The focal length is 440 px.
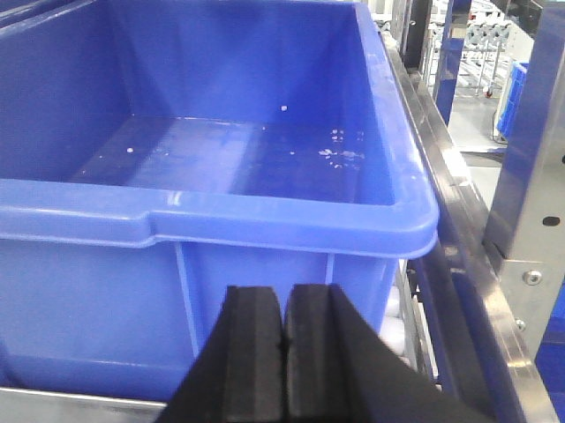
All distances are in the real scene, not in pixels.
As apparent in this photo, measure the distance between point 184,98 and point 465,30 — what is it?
0.635m

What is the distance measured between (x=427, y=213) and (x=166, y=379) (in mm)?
181

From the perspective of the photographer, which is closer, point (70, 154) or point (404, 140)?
point (404, 140)

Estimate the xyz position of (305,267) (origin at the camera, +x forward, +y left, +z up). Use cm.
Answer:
(19.7, -0.9, -3.2)

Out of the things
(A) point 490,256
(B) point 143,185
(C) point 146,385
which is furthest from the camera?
(B) point 143,185

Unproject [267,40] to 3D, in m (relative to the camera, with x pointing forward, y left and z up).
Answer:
(0.592, 0.024, 0.213)

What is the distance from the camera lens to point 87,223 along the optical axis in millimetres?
175

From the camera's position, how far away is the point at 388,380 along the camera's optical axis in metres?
0.073

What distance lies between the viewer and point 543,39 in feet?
0.985

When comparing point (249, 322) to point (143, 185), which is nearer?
point (249, 322)

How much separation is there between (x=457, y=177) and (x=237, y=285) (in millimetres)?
380

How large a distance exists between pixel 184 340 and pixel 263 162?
0.339 metres

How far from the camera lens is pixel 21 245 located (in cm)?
20.2

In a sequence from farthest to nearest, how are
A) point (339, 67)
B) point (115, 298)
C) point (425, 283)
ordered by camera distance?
point (339, 67)
point (425, 283)
point (115, 298)

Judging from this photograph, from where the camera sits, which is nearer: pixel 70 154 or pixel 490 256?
pixel 490 256

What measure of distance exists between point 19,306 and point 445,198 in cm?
38.9

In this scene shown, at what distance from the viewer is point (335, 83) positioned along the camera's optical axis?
0.613m

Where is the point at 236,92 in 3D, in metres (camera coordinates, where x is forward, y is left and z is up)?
(0.631, 0.071, 0.151)

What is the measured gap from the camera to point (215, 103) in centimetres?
64.0

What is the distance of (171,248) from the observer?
0.638ft

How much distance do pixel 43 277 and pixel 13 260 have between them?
1.5cm

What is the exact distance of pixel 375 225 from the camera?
0.174 metres

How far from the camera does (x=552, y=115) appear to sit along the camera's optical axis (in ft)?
0.969
